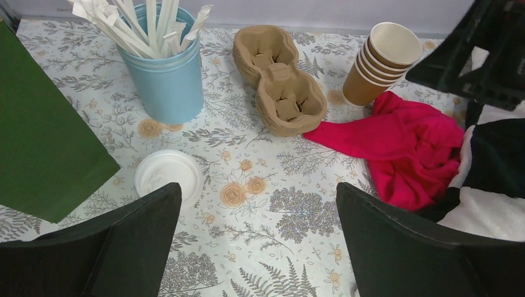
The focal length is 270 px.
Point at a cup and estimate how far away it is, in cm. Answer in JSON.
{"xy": [166, 78], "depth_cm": 35.8}
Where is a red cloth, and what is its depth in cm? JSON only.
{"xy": [407, 139], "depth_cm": 46.6}
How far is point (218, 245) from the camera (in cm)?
39.3
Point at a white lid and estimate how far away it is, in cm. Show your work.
Position in the image: (168, 166)
Endpoints: (137, 169), (203, 183)
Size in the image = √((203 - 137)² + (183 - 169)²) = 67 px
True size ≈ 9.5 cm
Depth = focal length × true size / size in the image = 270 × 9.5 / 67 = 38.3 cm
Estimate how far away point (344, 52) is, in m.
0.601
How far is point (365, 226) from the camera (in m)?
0.108
